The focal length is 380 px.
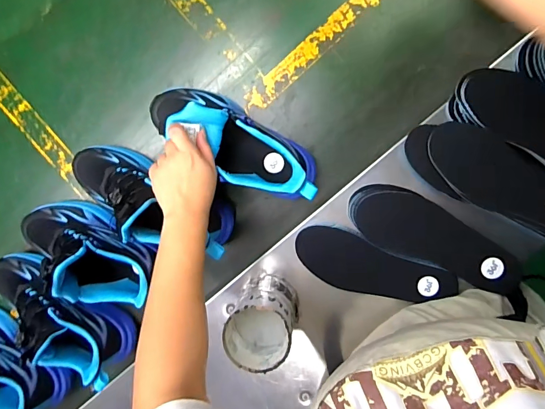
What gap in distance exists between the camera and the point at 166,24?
0.537m

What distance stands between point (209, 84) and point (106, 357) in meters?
0.408

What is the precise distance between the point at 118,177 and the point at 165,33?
0.219 metres

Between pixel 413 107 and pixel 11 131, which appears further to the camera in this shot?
pixel 11 131

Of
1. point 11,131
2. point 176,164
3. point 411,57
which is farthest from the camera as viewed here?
point 11,131

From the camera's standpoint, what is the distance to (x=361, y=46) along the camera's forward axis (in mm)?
522

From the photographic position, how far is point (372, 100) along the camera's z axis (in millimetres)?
535

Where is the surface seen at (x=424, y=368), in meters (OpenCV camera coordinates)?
(0.113, 0.121, 0.279)

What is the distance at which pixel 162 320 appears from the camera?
0.365 m

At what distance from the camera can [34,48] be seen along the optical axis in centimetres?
56.0

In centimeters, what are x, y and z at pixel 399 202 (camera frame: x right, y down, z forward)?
(16.9, -0.3, 50.1)

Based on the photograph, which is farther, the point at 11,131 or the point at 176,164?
the point at 11,131

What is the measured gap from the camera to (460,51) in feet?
1.687

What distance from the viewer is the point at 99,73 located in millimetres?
554

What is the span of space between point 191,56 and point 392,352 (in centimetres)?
46.1

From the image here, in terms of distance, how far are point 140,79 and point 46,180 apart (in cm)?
22.8

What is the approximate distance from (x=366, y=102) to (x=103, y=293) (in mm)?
452

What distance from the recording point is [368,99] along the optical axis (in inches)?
21.10

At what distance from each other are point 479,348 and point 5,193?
661mm

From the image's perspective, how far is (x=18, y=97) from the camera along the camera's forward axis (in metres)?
0.573

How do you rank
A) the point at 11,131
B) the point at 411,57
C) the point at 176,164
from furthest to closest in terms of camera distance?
the point at 11,131 → the point at 411,57 → the point at 176,164

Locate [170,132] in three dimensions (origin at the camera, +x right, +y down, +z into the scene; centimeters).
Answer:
(-11.8, -8.3, 43.4)

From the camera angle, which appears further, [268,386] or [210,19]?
[268,386]
